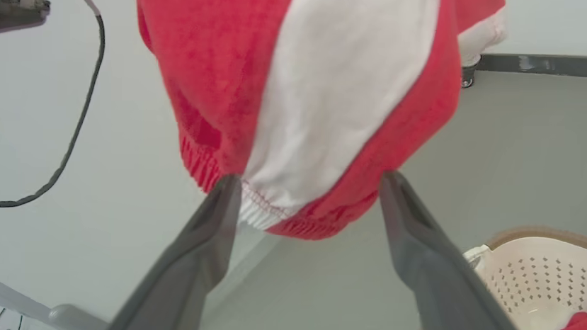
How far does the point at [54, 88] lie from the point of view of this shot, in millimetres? 480 millimetres
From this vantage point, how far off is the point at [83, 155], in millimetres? 502 millimetres
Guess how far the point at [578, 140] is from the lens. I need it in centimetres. 68.0 centimetres
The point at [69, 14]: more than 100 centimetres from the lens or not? no
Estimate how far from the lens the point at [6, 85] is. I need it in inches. 18.0 inches
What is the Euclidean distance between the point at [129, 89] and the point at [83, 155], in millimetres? 118 millimetres
